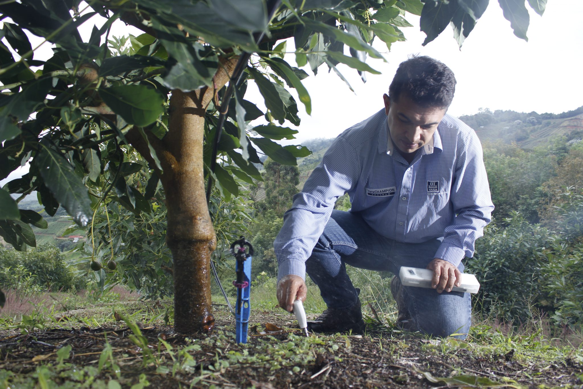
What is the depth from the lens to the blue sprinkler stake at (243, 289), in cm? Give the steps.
Opposite edges: (241, 236), (241, 342)
Physical size across the line of sight ≈ 28.7 cm
Size in pixels = 342 - 236 = 106 px
Focal length ≈ 380 px
Depth = focal length · physical size / size in pixels = 380 · 28.7 / 106 = 102.9 cm
